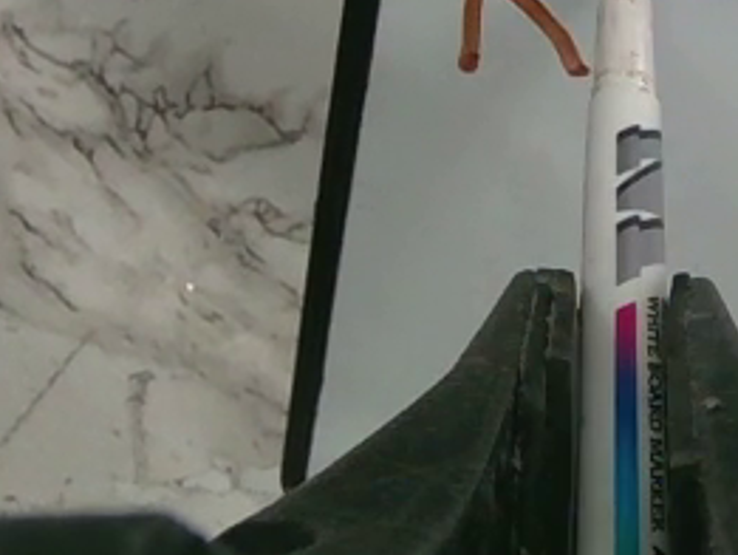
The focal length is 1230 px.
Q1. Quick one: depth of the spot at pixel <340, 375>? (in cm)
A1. 26.1 centimetres

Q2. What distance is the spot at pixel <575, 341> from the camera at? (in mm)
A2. 127 millimetres

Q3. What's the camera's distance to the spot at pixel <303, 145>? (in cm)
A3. 33.5 centimetres

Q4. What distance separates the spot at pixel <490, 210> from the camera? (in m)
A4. 0.226 metres

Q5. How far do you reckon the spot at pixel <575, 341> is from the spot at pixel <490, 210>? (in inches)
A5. 4.0 inches

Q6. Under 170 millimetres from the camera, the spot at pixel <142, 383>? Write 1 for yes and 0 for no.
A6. 0

